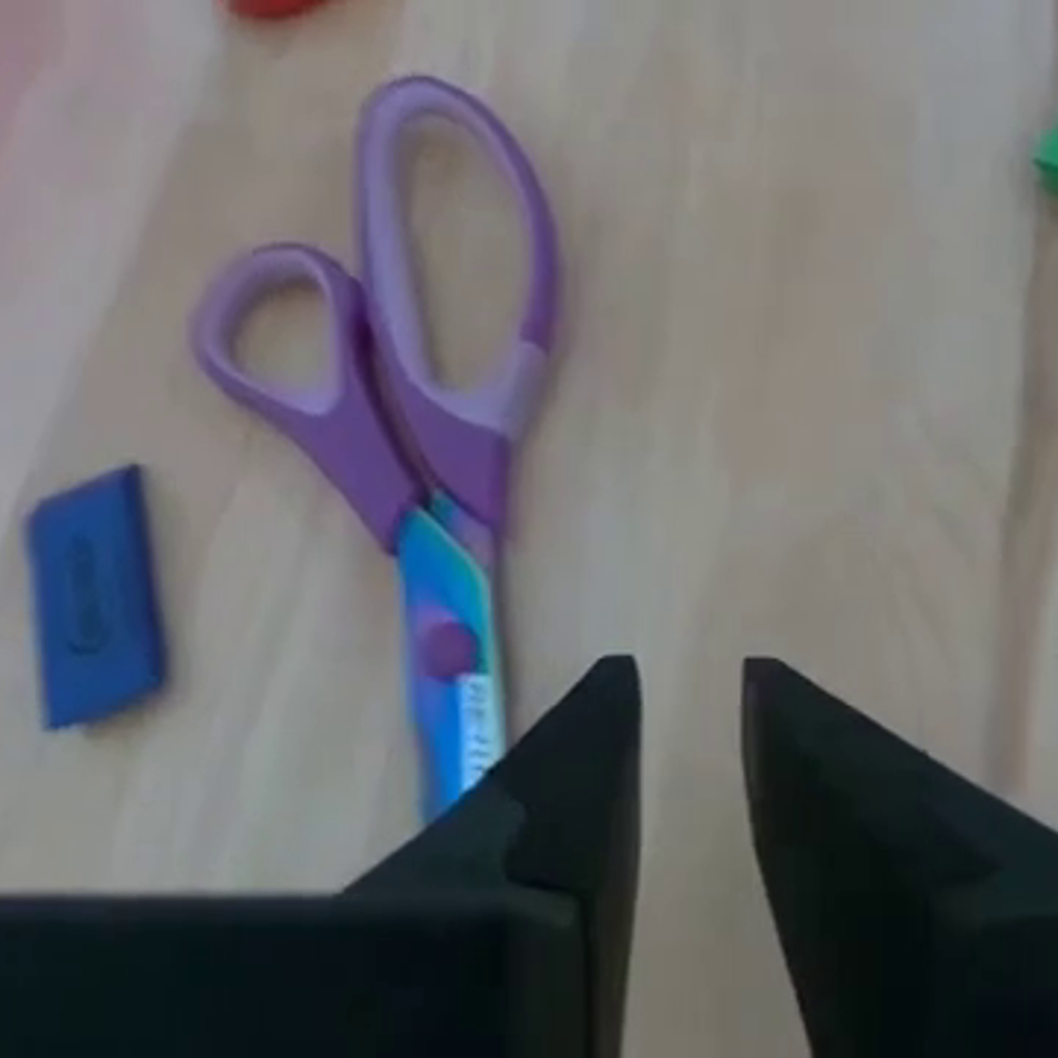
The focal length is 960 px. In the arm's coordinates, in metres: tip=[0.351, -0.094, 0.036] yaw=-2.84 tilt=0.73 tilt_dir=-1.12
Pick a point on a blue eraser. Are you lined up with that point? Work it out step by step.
Blue eraser: pixel (86, 527)
Spot straight below the gripper: (708, 759)
Offset right in the image: about -0.115 m
Offset up in the image: about 0.045 m
Image right, in the arm's axes = (cos(yaw), sin(yaw)) = (cos(-2.84), sin(-2.84)) = (-0.955, -0.297)
Image up, in the arm's axes = (-sin(yaw), cos(yaw)) = (0.297, -0.955)
Move = offset right * image right + offset up * image up = -0.115 * (-0.955, -0.297) + 0.045 * (0.297, -0.955) = (0.123, -0.009) m
New position = tip + move = (0.351, -0.094) + (0.123, -0.009) = (0.474, -0.103) m
Length of the move = sqrt(0.123^2 + (-0.009)^2) = 0.123 m
Lined up (within 0.02 m)? 0.123 >= 0.02, so no
